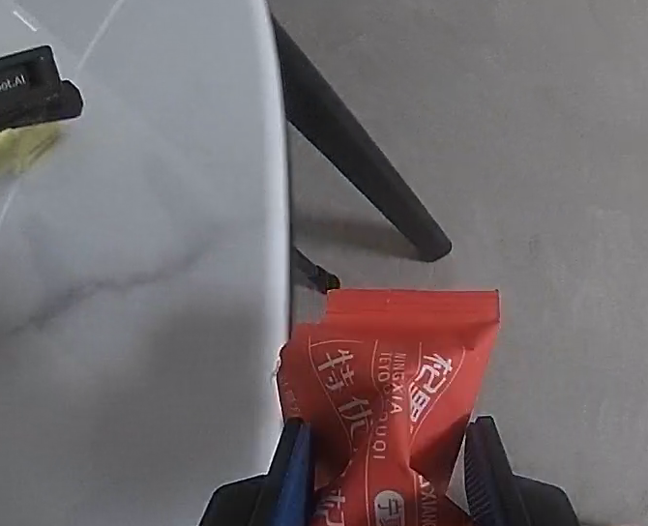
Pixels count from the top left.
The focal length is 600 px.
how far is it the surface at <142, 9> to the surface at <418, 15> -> about 102.6 cm
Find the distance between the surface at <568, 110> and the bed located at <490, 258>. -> no bed in view
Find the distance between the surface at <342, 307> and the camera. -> about 13.0 cm
